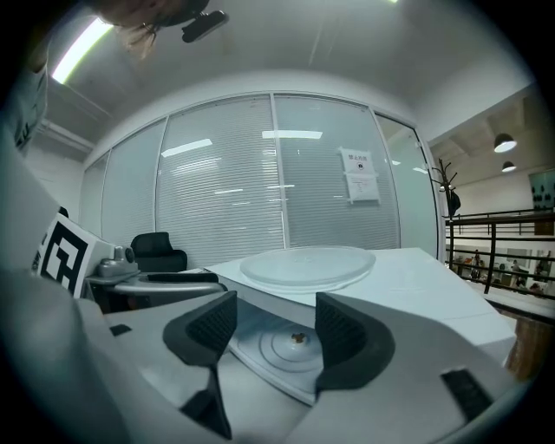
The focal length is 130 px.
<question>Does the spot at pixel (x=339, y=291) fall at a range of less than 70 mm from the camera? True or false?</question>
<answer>False.</answer>
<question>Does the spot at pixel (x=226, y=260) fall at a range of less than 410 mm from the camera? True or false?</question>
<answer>False.</answer>
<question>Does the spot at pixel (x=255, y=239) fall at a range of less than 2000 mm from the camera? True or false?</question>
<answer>True.</answer>
